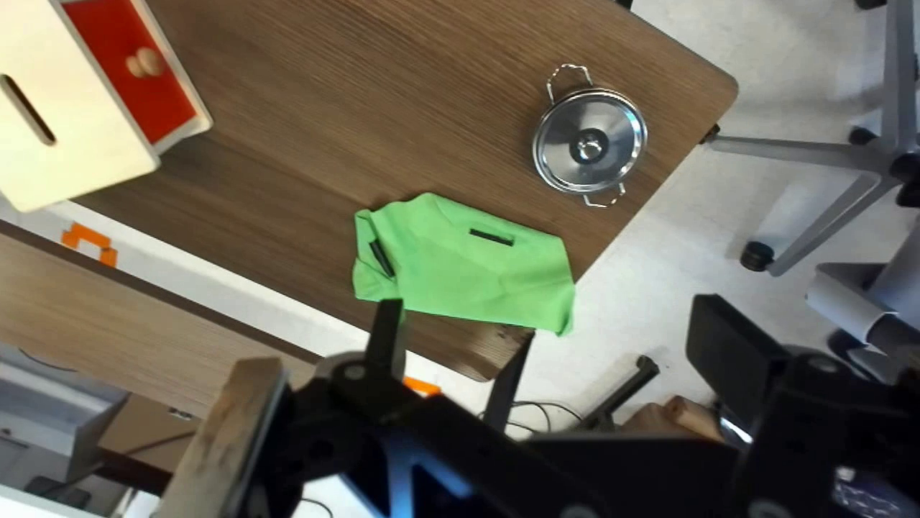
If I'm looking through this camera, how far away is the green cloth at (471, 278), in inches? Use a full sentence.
The range from the camera to the green cloth at (471, 278) is 23.4 inches.
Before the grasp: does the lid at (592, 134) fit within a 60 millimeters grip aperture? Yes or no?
no
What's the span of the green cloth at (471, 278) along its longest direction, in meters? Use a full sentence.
The physical length of the green cloth at (471, 278) comes to roughly 0.239 meters.
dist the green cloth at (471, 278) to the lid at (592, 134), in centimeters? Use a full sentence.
Taking depth into account, the green cloth at (471, 278) and the lid at (592, 134) are 21.0 centimeters apart.
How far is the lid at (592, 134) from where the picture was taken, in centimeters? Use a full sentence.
Measured from the camera, the lid at (592, 134) is 47.0 centimeters away.
